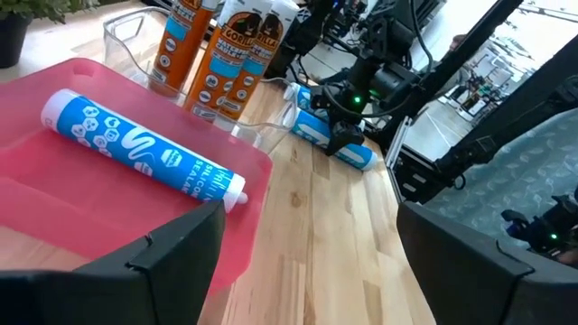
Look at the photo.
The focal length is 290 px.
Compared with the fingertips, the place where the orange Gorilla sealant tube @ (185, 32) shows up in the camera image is higher.
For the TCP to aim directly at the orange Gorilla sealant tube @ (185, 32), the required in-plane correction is 149 mm left and 88 mm up.
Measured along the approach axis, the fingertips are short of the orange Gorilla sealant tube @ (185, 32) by 318 mm.
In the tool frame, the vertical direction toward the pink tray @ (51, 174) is down.
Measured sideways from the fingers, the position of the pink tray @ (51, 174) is 250 mm left.
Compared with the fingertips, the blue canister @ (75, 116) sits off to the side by 238 mm left.
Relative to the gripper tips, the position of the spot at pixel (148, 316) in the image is lower.
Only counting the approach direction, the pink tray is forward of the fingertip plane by 171 mm.
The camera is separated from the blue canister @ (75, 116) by 304 mm.
